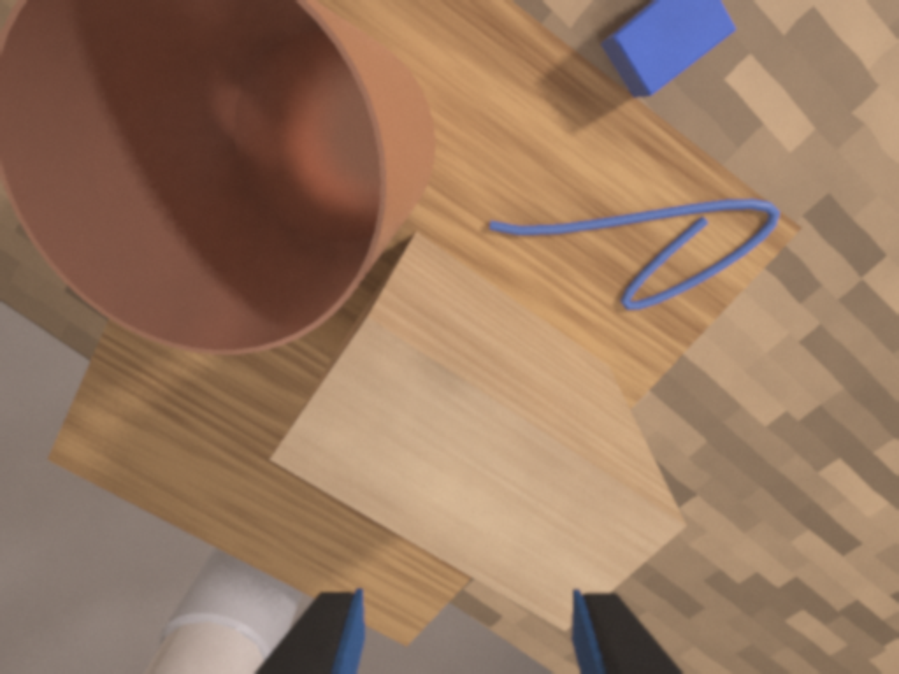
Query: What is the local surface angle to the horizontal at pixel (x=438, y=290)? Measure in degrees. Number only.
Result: 90
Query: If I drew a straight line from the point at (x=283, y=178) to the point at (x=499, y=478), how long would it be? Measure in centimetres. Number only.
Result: 19.6
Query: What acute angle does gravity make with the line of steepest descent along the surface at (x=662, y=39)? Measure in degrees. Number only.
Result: 90
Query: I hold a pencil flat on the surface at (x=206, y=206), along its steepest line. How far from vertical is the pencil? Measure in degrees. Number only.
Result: 0
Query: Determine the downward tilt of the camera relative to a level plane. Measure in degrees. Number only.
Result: 67
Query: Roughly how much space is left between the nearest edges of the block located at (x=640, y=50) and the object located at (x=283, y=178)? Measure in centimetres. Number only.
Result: 8.7
